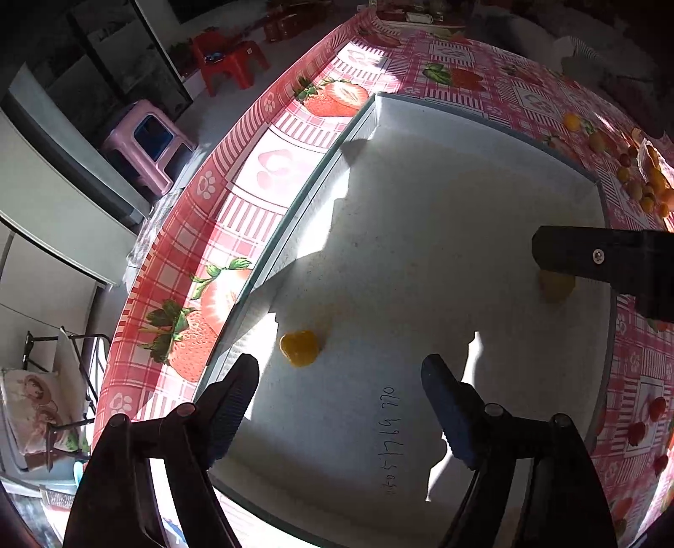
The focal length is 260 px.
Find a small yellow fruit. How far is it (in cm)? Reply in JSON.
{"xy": [298, 348], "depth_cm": 12.9}
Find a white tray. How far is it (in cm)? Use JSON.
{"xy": [421, 202], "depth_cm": 16.3}
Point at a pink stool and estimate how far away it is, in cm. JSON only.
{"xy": [147, 143], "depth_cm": 90.1}
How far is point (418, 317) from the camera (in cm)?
13.8
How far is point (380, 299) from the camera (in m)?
0.145
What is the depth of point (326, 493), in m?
0.111
